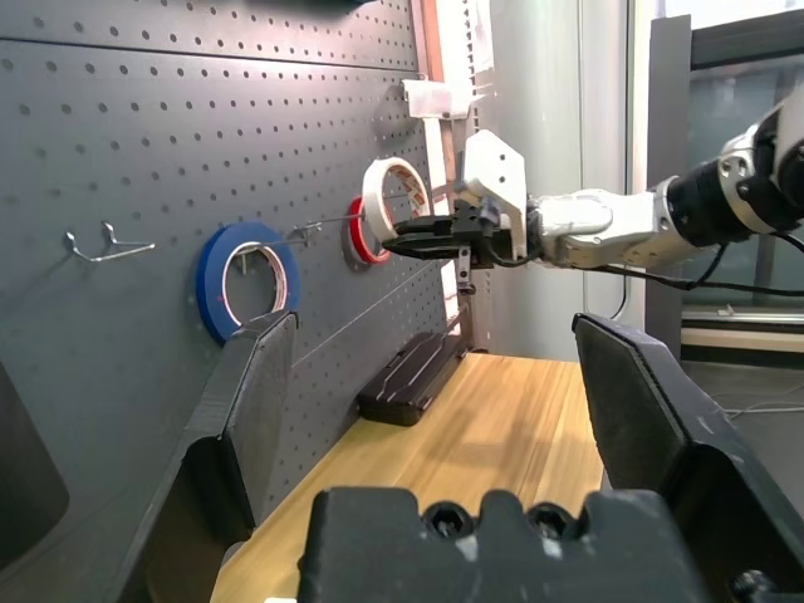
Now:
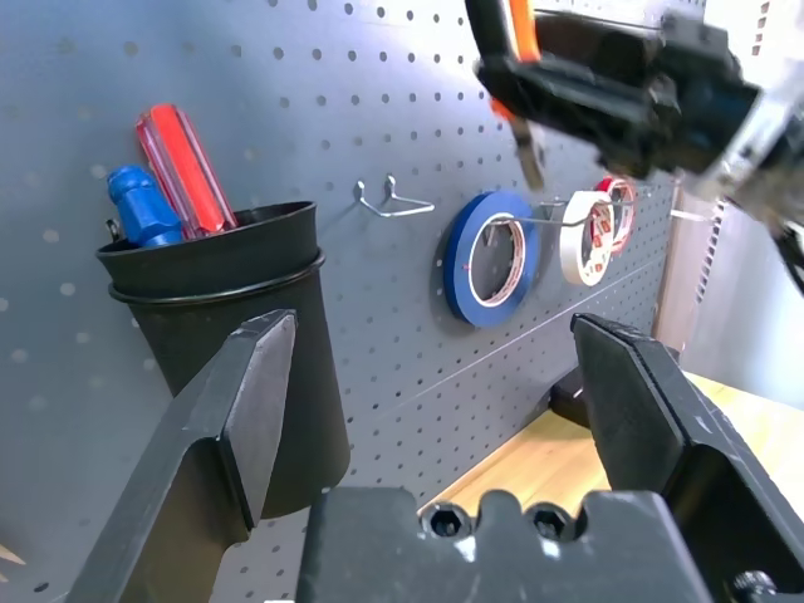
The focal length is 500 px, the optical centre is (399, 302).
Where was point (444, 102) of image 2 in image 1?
[155, 147]
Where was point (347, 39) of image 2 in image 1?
[13, 94]
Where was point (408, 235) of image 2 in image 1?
[146, 277]
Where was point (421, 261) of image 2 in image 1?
[169, 301]
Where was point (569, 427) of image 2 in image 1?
[379, 429]
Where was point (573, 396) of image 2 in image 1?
[376, 399]
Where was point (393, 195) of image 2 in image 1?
[114, 241]
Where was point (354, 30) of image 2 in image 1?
[21, 85]
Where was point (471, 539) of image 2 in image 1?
on the gripper
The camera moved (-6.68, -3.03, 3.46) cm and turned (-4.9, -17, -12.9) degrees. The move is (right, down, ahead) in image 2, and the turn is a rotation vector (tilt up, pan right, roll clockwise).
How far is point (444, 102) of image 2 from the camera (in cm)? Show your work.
Same point in image 1: (155, 147)
Lens distortion: small
Without the rotation = (155, 147) rotated by (4.9, 17, 12.9) degrees = (356, 81)
Shift in x = 356 - 444 = -88 px
Pixels from centre = 356 - 399 = -43 px
Depth = (focal length · move right - pixels from centre · move ahead) / shift = (500 · (-6.68) - (-43) · 3.46) / (-88) = (-3340 - (-148.78)) / (-88) = -3191.22 / (-88) = 36.3 cm
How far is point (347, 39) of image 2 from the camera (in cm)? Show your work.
Same point in image 1: (13, 94)
Lens distortion: small
Without the rotation = (13, 94) rotated by (4.9, 17, 12.9) degrees = (250, 19)
Shift in x = 250 - 347 = -97 px
Pixels from centre = 250 - 399 = -149 px
Depth = (focal length · move right - pixels from centre · move ahead) / shift = (500 · (-6.68) - (-149) · 3.46) / (-97) = (-3340 - (-515.54)) / (-97) = -2824.46 / (-97) = 29.1 cm
